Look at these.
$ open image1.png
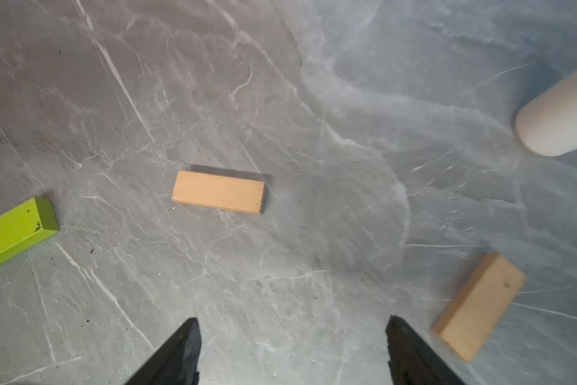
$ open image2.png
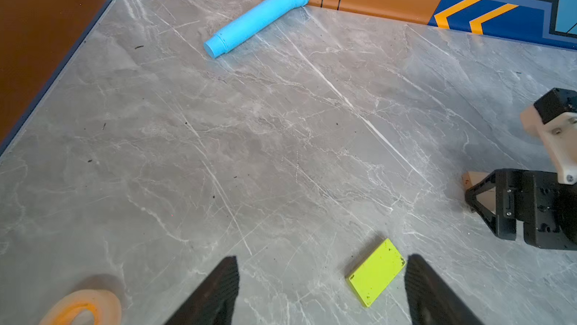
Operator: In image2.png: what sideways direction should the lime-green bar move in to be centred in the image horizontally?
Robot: left
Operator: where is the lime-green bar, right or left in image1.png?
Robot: left
